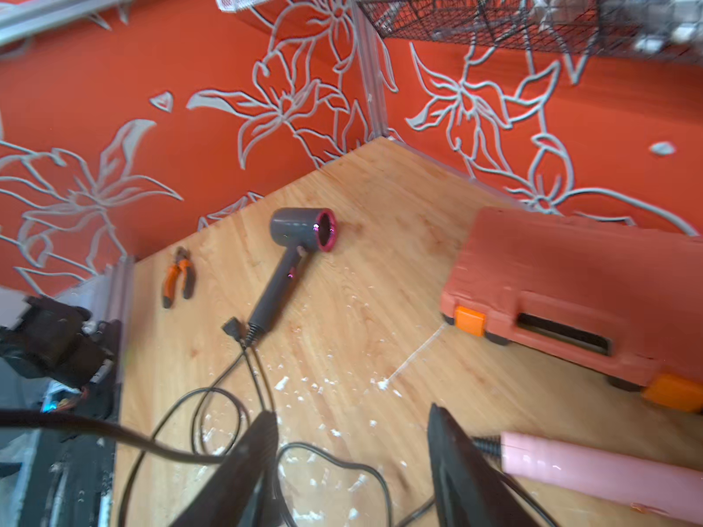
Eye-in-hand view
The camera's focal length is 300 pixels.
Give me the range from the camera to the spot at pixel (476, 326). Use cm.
around 36.5 cm
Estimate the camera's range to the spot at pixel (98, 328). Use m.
around 0.559 m
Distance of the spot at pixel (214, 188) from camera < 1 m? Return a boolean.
true
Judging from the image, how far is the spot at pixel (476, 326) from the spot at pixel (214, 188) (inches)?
around 26.7 in
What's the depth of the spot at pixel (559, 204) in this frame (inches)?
around 19.2 in
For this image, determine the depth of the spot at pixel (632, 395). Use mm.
around 304 mm
